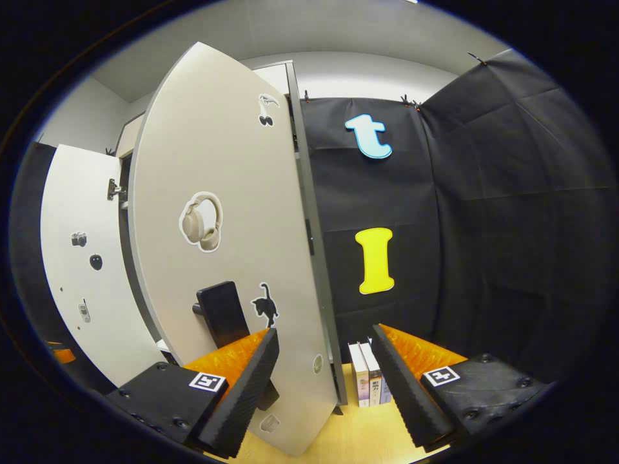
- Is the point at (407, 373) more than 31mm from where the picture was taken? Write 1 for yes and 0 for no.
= 1
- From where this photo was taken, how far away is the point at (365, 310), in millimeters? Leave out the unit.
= 771
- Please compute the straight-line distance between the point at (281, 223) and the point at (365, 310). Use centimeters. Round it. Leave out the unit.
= 69
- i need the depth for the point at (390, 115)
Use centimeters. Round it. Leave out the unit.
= 83
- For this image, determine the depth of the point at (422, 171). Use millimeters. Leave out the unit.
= 827
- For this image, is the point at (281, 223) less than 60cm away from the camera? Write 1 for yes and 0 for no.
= 1
